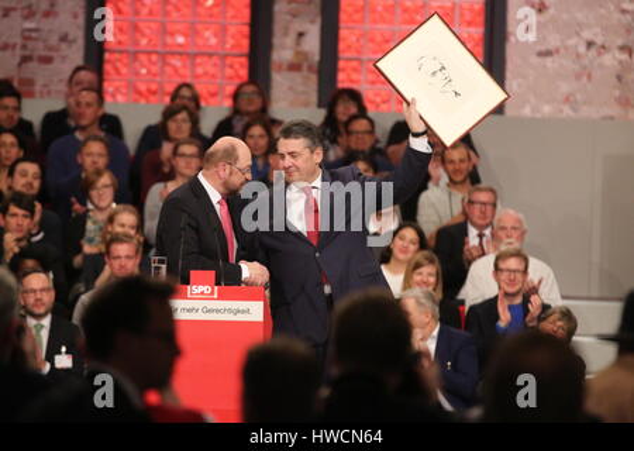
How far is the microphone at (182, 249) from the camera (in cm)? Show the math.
Edge pixels: (182, 214), (183, 284)
Actual size across the line of sight ≈ 28.7 cm
Apparent size = √((183 − 182)² + (284 − 214)²) = 70 px
Focal length ≈ 2600 px
Distance = focal length × actual size ÷ apparent size = 2600 × 28.7 ÷ 70 = 1066.0 cm
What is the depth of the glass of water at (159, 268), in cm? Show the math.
Edge pixels: (158, 255), (158, 278)
Actual size across the line of sight ≈ 8.8 cm
Apparent size = 278 − 255 = 23 px
Distance = focal length × actual size ÷ apparent size = 2600 × 8.8 ÷ 23 = 994.8 cm
